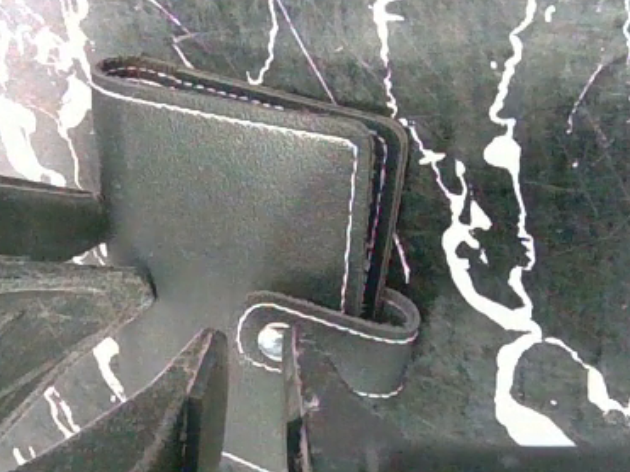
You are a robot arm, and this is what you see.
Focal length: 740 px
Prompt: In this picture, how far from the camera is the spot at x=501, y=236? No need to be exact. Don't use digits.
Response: Sixteen centimetres.

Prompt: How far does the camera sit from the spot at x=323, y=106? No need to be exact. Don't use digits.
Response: Sixteen centimetres.

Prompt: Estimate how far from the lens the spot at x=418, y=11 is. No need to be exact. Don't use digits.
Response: Fourteen centimetres.

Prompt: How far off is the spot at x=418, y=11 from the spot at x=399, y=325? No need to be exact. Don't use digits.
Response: Seven centimetres.

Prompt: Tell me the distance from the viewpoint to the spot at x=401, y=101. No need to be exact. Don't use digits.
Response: Fifteen centimetres.

